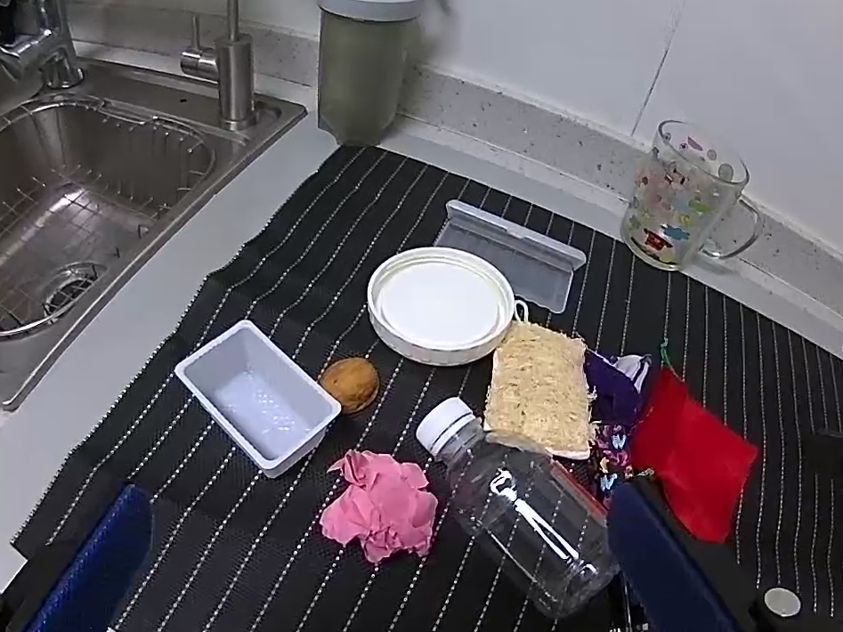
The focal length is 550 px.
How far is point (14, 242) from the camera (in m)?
0.550
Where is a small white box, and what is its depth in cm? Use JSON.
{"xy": [257, 400], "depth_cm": 31.6}
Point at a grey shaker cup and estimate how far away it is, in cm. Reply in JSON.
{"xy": [367, 61], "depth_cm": 42.2}
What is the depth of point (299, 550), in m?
0.266
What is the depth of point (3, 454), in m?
0.272
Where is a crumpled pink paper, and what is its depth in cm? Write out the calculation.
Location: (380, 504)
Edge pixels: (336, 497), (435, 523)
Apparent size = sqrt((435 - 336)^2 + (523 - 497)^2) = 102 px
True size: about 5.0 cm
Distance = focal length * true size / apparent size = 550 * 5.0 / 102 = 27.0 cm
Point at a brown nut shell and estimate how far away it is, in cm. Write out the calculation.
Location: (349, 384)
Edge pixels: (335, 360), (370, 403)
Apparent size = sqrt((370 - 335)^2 + (403 - 360)^2) = 55 px
True size: about 3.2 cm
Distance = focal length * true size / apparent size = 550 * 3.2 / 55 = 32.0 cm
